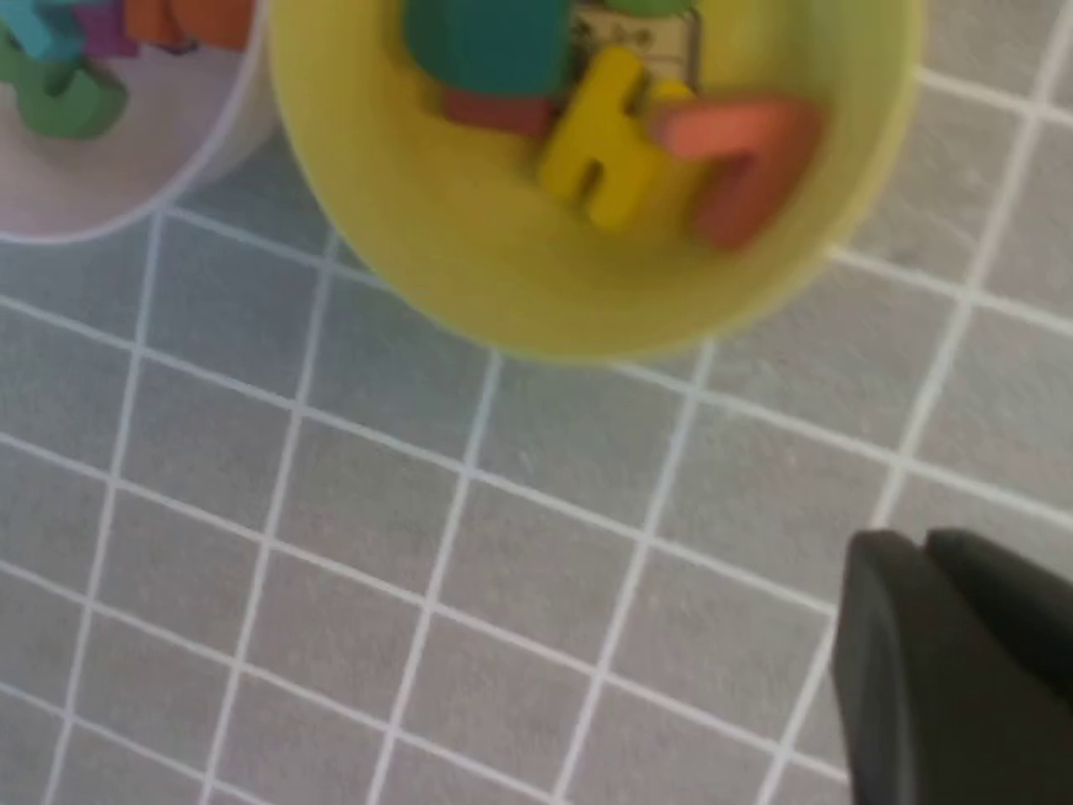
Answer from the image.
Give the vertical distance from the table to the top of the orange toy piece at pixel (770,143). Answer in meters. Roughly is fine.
0.03 m

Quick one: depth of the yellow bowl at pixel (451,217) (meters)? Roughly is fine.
0.24 m

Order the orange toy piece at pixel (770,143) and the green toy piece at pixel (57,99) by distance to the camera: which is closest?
the orange toy piece

